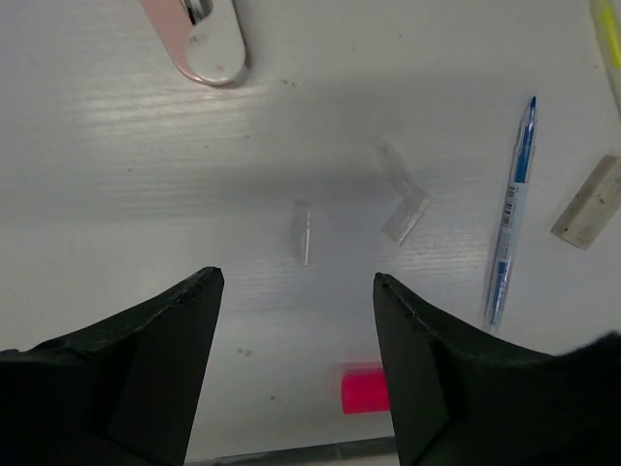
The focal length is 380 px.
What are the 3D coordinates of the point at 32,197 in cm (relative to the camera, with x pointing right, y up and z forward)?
(-14.9, 2.1, 20.2)

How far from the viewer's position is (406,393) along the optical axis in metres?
0.106

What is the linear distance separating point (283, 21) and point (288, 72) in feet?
0.078

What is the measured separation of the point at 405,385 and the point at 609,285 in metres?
0.230

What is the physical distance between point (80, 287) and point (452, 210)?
0.224 metres

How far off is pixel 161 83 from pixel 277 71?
0.059m

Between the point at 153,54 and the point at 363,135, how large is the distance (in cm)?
11.5

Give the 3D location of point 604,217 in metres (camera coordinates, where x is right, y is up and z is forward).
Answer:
(0.184, 0.012, 0.236)

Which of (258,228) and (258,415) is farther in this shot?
(258,415)

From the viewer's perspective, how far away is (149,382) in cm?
9.1

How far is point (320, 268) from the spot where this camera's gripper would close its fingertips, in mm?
82

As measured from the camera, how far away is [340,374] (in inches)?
10.03

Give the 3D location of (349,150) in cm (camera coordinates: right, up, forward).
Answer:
(2.2, 4.7, 21.2)

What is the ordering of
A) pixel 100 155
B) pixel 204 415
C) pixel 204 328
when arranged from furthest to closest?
pixel 204 415 → pixel 100 155 → pixel 204 328

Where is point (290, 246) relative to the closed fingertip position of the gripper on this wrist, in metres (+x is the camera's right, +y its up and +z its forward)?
(-0.006, 0.011, 0.075)

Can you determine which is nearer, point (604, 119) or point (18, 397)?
point (18, 397)

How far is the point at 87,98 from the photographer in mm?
191

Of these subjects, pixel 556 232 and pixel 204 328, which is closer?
pixel 204 328

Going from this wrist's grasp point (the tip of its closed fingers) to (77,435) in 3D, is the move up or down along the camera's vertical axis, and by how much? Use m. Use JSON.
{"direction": "down", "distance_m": 0.018}

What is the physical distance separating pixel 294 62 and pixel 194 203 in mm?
92

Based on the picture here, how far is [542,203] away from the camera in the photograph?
0.762ft

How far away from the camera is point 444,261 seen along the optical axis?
23.7 centimetres

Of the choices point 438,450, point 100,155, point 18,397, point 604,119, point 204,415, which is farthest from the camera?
point 204,415

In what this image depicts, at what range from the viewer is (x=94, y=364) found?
0.068 metres

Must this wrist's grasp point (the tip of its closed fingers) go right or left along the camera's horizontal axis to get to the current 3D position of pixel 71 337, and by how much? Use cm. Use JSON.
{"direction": "left", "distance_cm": 4.6}

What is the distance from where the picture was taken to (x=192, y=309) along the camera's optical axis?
12.2 centimetres

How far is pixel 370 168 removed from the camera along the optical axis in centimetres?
21.6
